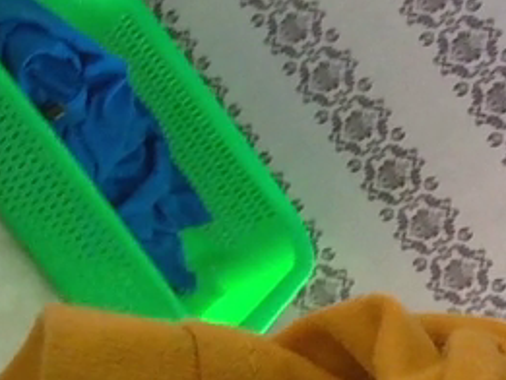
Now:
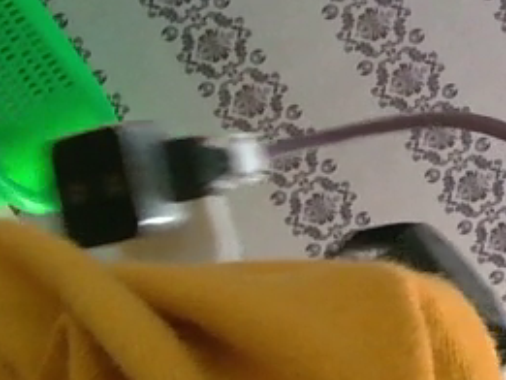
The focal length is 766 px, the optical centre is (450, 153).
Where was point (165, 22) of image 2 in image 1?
[350, 155]
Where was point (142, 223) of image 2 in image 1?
out of view
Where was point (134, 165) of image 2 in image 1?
out of view
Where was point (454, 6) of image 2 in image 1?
out of view
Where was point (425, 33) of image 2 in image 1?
out of view
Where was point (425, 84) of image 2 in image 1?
out of view
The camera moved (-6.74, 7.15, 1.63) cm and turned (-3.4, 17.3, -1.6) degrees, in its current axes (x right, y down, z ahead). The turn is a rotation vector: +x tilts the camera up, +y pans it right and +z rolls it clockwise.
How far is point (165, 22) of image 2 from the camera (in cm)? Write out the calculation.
Match in image 1: (350, 155)
Lens distortion: small
Corrected for the turn = (350, 155) rotated by (3.4, -17.3, 1.6) degrees = (97, 101)
Disparity in y = 101 - 22 = 79 px
Pixels from centre = 101 - 153 = -52 px
Depth = (focal length * move down - pixels from centre * move ahead) / disparity = (766 * 7.15 - (-52) * 1.63) / 79 = (5476.9 - (-84.76)) / 79 = 5561.66 / 79 = 70.4 cm
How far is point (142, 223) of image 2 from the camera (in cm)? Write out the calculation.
Match in image 1: out of view, so can't triangulate
Depth by eye: about 26.1 cm
